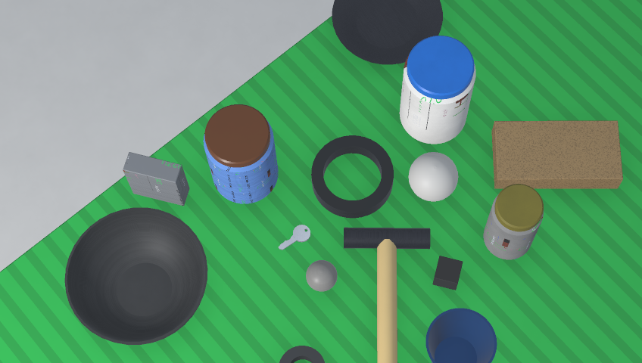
- Need to know the nearer one: the surface at (154, 51) or the jar seen at (437, 89).
= jar seen at (437, 89)
- Is it the case that the surface at (2, 114) lies farther from the camera than the box seen at (557, 154)?
= Yes.
- I'd like to know the distance between the box seen at (557, 154) and the jar seen at (437, 89). Answer in feet.
= 0.7
- Measure the straight-line distance from the surface at (148, 271) to the cube seen at (447, 272). Answer in feet.
= 1.2
- Please determine how far apart the surface at (639, 20) and the hammer seen at (387, 276) are. Answer in feet.
= 1.7
